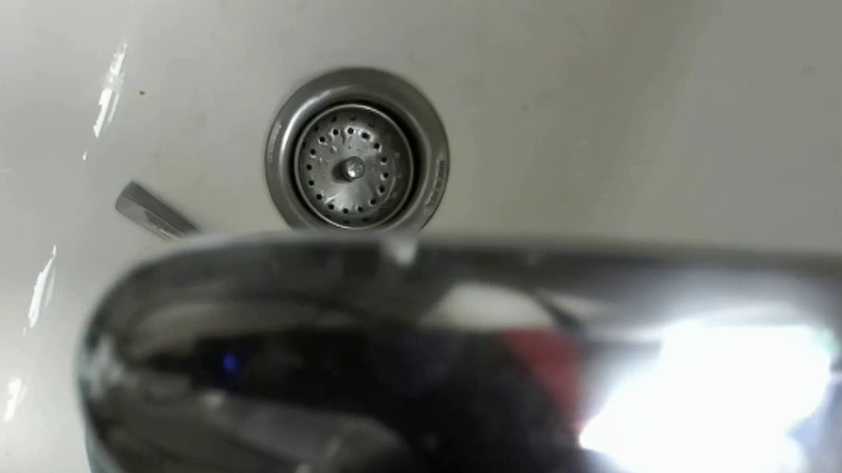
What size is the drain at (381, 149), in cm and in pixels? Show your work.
Physical span ≈ 11.3 cm
Endpoints: (267, 149), (447, 149)
Apparent span = 447 − 267 = 180 px
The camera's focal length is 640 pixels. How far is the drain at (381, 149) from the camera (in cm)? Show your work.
Depth = focal length × physical span / apparent span = 640 × 11.3 / 180 = 40.2 cm
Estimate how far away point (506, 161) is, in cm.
39.7
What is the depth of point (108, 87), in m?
0.386
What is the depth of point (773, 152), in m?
0.369
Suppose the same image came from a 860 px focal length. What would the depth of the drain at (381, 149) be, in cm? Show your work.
Depth = focal length × physical span / apparent span = 860 × 11.3 / 180 = 54.0 cm
